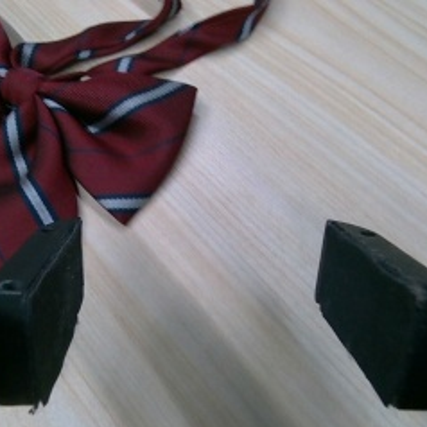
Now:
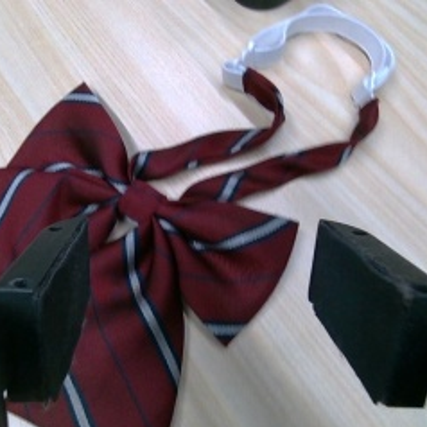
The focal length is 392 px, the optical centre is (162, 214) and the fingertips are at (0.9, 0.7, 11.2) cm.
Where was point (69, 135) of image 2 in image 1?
out of view
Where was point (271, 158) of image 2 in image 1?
[167, 39]
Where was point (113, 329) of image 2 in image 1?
out of view
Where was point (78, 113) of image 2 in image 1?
out of view
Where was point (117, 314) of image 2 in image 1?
out of view
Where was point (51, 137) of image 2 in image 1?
out of view
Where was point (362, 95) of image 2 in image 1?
out of view
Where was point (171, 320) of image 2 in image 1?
[59, 199]
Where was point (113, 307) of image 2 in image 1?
out of view
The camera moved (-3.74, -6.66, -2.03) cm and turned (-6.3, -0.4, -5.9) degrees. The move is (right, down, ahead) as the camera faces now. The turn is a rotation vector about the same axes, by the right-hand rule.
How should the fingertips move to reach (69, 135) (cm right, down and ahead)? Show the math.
Same point in image 1: out of view, so can't triangulate
Depth by eye ≈ 17.8 cm
Right of the camera = (x - centre x) × depth / focal length = (69 - 162) × 17.8 / 392 = -4.2 cm
Down from the camera = (y - centre y) × depth / focal length = (135 - 214) × 17.8 / 392 = -3.6 cm
From the fingertips = (right, down, depth) - fingertips = (-4.2, -3.6, 17.8) - (0.9, 0.7, 11.2) = (-5.1, -4.3, 6.6) cm
Between the fingers? no
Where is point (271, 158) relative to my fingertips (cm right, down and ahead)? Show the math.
Same point in image 1: (167, 39)
Lens distortion: small
Without the rotation = (167, 39) rotated by (6.3, 0.4, 5.9) degrees = (191, -14)
Disparity in y = -14 - 158 = -172 px
Pixels from centre = -14 - 214 = -228 px
Depth = (focal length × move down - pixels from centre × move ahead) / disparity = (392 × (-6.66) - (-228) × (-2.03)) / (-172) = (-2610.72 - 462.84) / (-172) = -3073.56 / (-172) = 17.9 cm
Right of the camera = (x - centre x) × depth / focal length = (271 - 162) × 17.9 / 392 = 5.0 cm
Down from the camera = (y - centre y) × depth / focal length = (158 - 214) × 17.9 / 392 = -2.6 cm
From the fingertips = (right, down, depth) - fingertips = (5.0, -2.6, 17.9) - (0.9, 0.7, 11.2) = (4.1, -3.3, 6.7) cm
Between the fingers? no
